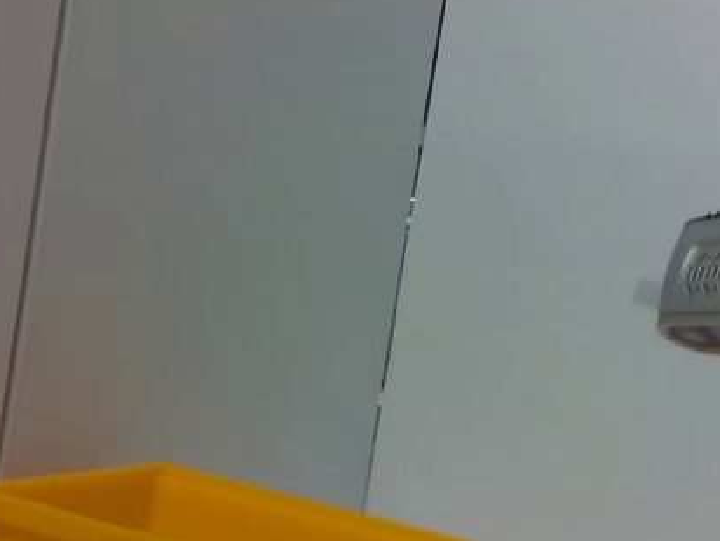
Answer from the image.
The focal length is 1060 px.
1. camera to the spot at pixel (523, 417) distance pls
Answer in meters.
0.812 m
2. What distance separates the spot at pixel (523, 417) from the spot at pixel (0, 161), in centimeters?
46.9 cm
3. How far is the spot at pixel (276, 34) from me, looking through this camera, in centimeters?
66.5 cm
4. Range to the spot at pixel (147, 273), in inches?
22.7 in
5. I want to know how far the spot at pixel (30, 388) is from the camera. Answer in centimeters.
50.8 cm
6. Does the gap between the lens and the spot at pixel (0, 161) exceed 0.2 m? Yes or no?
yes
